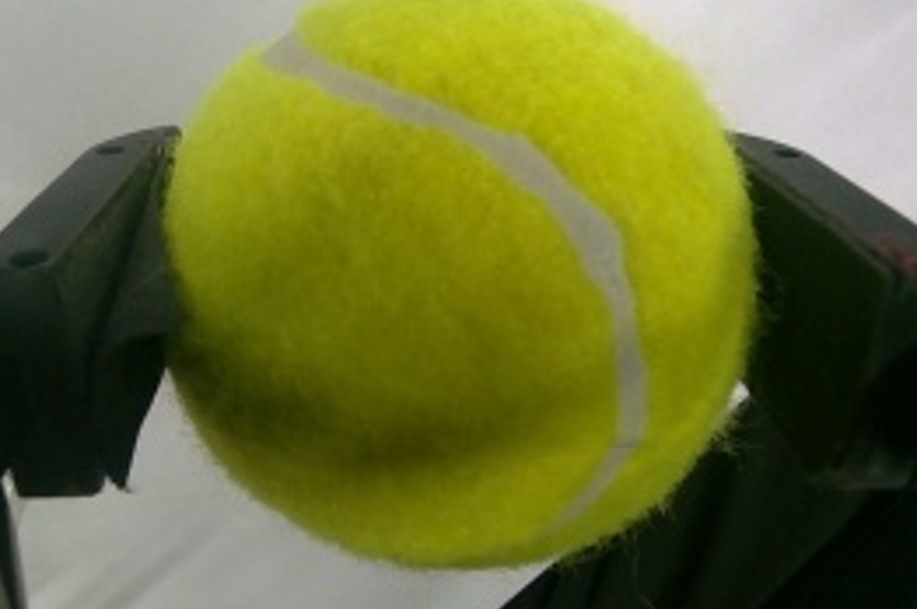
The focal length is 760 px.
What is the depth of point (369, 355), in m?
0.076
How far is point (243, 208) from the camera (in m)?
0.080
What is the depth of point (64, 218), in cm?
8.1
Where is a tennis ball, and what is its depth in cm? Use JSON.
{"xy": [460, 225], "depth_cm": 7.4}
